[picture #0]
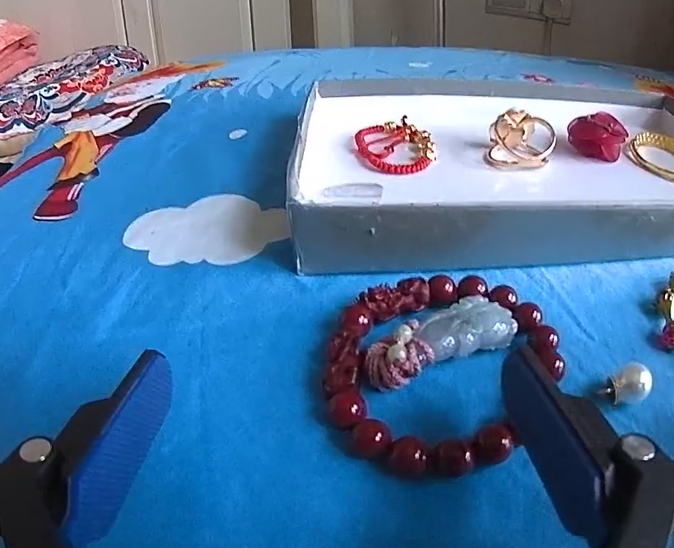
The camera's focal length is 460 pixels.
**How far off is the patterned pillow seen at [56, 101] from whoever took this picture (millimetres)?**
544 mm.

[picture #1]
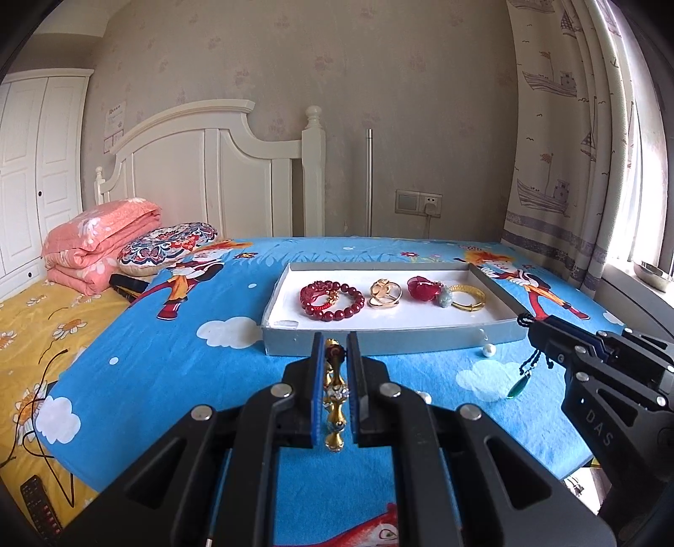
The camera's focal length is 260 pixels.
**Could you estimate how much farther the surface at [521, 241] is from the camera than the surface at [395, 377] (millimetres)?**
392 mm.

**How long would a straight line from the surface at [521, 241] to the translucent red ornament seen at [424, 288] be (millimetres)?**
515 mm.

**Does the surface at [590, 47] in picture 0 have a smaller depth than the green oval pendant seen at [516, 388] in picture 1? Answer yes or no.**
No.

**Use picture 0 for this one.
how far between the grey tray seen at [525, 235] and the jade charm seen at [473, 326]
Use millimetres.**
52 mm.

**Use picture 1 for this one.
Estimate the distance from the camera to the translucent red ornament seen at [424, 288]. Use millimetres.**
319 mm.

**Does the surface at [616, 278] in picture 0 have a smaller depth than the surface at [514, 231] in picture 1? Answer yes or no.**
Yes.

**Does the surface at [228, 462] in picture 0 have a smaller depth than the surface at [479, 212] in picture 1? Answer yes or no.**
Yes.

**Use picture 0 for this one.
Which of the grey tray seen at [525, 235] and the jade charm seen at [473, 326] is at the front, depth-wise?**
The jade charm.

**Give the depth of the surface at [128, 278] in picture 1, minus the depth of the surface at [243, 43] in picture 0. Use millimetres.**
-225 mm.

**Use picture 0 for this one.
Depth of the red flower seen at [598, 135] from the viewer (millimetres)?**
240 mm.

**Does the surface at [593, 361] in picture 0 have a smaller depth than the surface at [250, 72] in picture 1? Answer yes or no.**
Yes.

